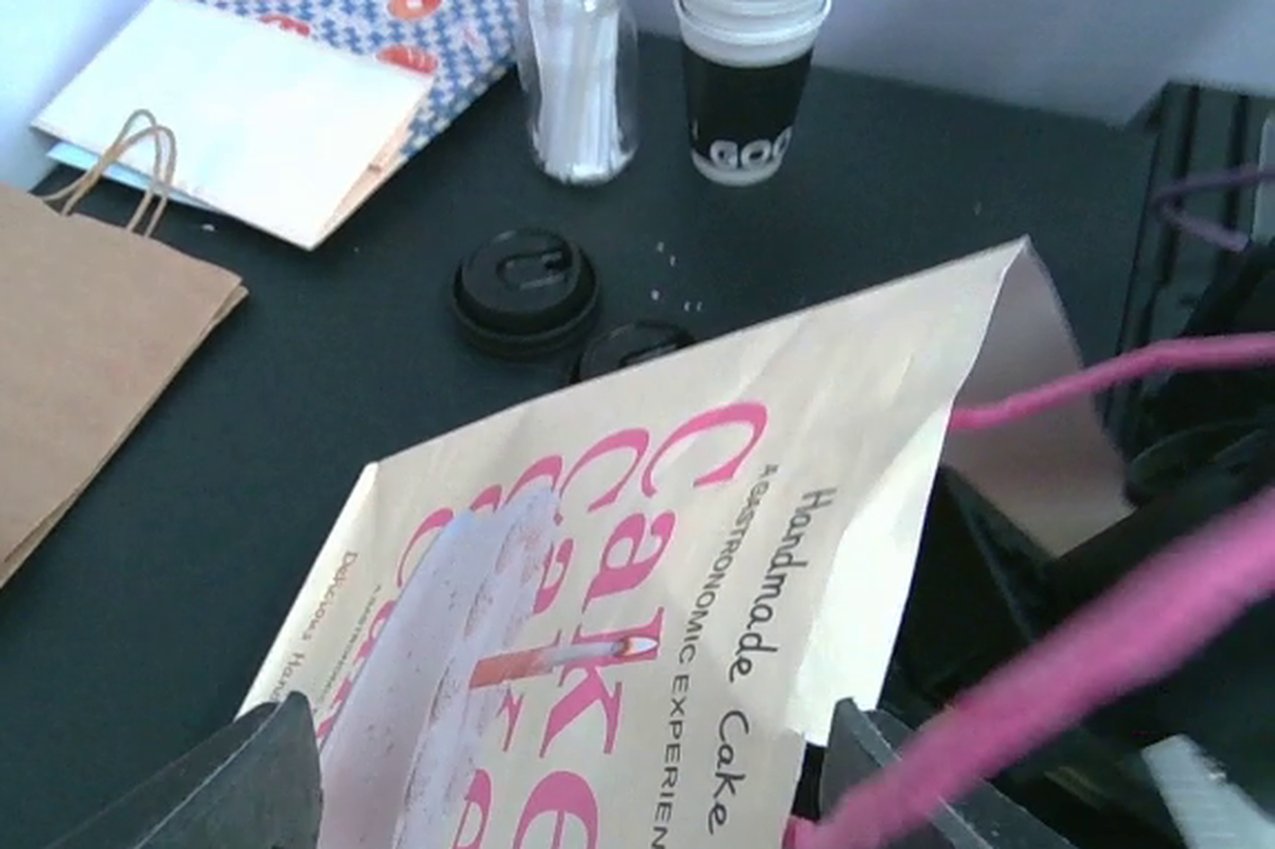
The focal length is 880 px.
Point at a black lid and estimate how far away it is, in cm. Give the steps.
Pixel: (527, 290)
Opposite edges: (454, 293), (598, 293)
Span in the image = 598 - 454 = 144 px
True span ~ 8.2 cm
Depth = focal length * true span / span in the image = 880 * 8.2 / 144 = 50.1 cm
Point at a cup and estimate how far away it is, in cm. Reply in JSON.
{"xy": [745, 74], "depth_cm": 50.0}
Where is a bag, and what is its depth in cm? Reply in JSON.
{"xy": [838, 390], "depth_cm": 19.1}
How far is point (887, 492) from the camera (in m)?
0.161
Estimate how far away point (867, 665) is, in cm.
14.3
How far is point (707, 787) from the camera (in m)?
0.149
